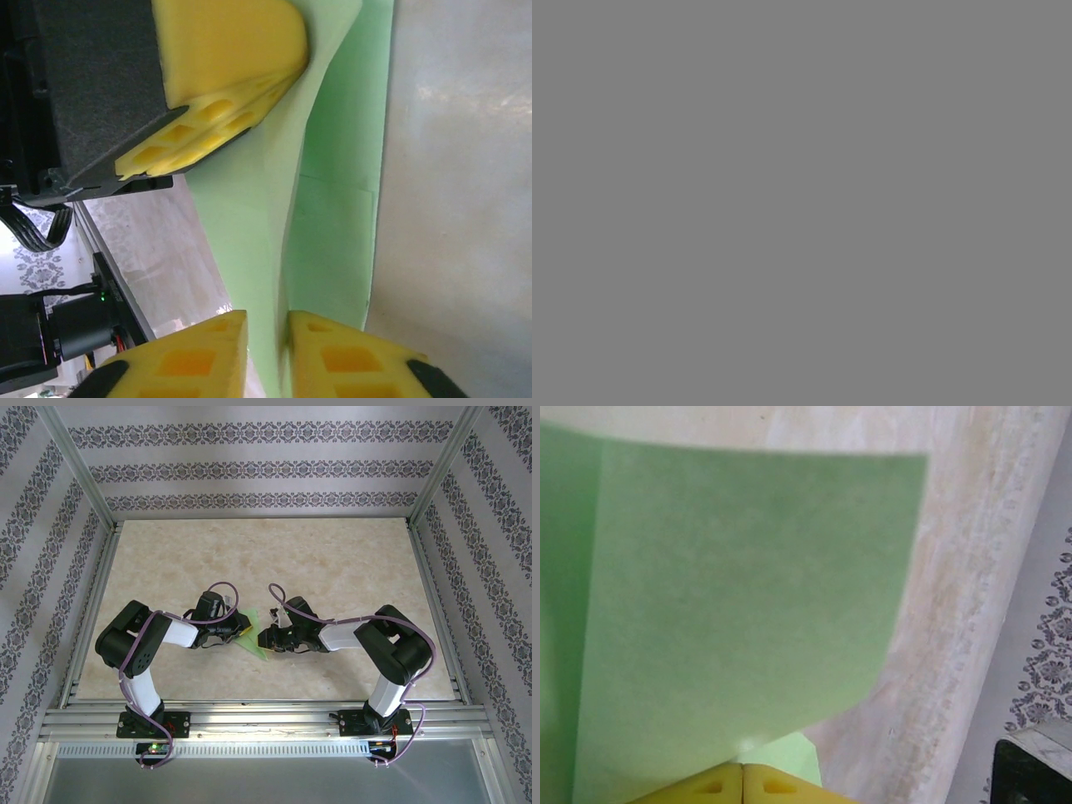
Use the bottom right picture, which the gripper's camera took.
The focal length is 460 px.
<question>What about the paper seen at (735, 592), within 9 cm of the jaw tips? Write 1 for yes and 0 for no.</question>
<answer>1</answer>
